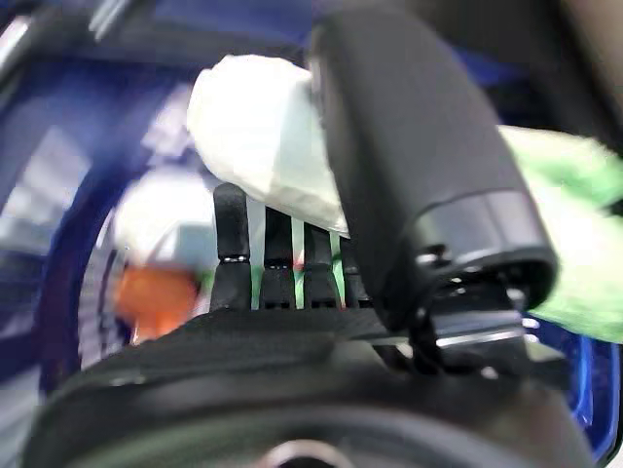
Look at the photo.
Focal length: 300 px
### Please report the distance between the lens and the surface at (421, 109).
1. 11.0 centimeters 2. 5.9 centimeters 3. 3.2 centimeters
2. 5.9 centimeters

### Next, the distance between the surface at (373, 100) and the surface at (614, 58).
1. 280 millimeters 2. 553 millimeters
1. 280 millimeters

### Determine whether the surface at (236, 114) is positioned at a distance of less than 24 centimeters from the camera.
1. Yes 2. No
1. Yes

